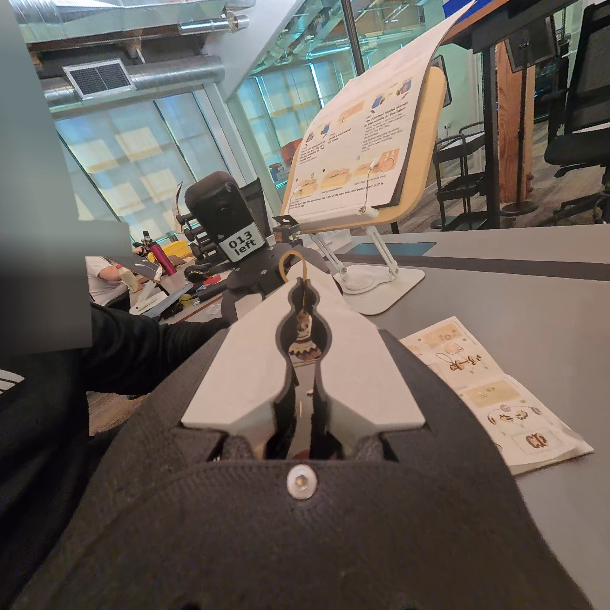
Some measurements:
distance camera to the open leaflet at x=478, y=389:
0.266 m
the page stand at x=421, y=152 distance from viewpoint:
0.360 m
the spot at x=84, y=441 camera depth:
0.324 m
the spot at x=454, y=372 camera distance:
0.289 m
